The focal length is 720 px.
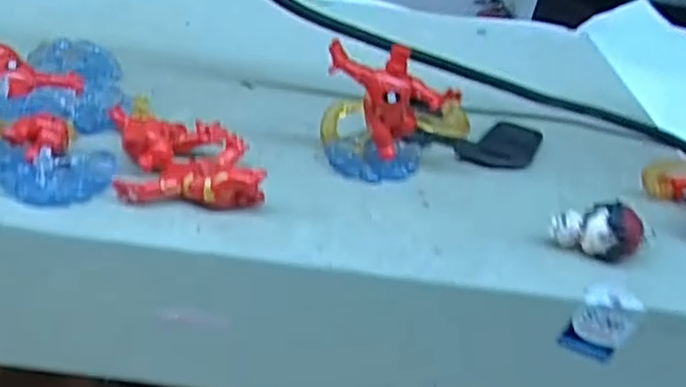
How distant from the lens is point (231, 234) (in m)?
0.233

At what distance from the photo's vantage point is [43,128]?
0.834ft

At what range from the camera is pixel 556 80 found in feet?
1.350

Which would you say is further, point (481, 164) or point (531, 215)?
point (481, 164)

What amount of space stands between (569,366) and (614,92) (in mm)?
219

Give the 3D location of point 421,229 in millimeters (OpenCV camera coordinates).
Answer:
(27, 13, 250)

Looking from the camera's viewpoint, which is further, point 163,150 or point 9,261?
point 163,150

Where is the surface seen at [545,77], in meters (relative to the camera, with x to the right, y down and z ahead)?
(0.115, -0.066, 0.413)

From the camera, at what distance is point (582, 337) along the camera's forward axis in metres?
0.233

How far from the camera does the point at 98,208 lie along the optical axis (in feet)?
0.771

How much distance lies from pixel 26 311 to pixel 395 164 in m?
0.141

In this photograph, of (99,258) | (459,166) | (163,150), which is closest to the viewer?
(99,258)

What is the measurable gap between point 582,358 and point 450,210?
0.067m

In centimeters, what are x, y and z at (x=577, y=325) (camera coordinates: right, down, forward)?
(7.5, 4.2, 23.1)

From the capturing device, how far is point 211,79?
0.346 metres

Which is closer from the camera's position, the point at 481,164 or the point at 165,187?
the point at 165,187

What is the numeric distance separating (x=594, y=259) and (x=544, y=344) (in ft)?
0.110

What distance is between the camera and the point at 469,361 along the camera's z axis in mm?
242

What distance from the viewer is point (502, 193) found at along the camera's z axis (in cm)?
28.3

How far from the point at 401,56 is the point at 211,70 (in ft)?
0.425

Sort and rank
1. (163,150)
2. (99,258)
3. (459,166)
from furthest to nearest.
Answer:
(459,166) → (163,150) → (99,258)

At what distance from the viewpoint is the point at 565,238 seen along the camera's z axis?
0.242 meters
